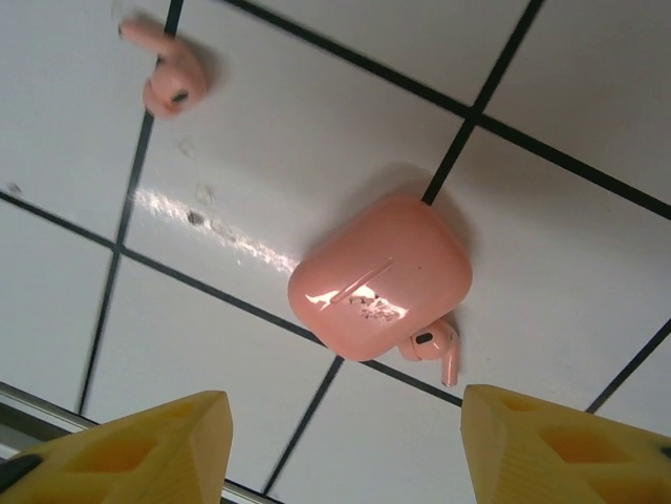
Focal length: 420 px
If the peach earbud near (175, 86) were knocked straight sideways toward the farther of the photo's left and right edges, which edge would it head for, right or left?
right
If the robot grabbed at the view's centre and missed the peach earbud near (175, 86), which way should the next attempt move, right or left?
left
